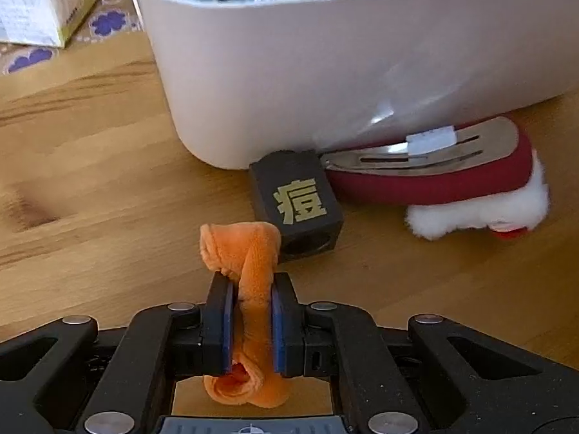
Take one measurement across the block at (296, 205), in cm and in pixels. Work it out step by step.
True size ≈ 5.1 cm
Endpoints: (273, 153), (317, 253)
Size in pixels = √((317 − 273)² + (253 − 153)²) = 109 px
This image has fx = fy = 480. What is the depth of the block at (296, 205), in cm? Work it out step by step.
Distance = focal length × true size ÷ size in pixels = 480 × 5.1 ÷ 109 = 22.5 cm
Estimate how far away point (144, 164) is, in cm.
25.9
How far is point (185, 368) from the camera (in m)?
0.095
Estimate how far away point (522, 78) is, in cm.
22.5
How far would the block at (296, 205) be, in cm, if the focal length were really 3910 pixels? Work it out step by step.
Distance = focal length × true size ÷ size in pixels = 3910 × 5.1 ÷ 109 = 182.9 cm
